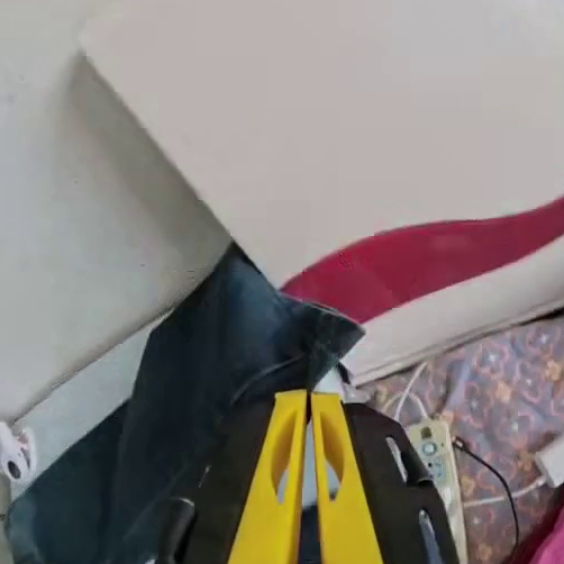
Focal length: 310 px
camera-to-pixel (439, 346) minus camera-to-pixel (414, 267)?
7.5 inches
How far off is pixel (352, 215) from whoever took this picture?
12.1 inches
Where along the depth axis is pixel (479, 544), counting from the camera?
13.7 inches
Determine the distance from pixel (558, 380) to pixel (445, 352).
9.3 inches
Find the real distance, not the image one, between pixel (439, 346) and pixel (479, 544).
15.4 inches
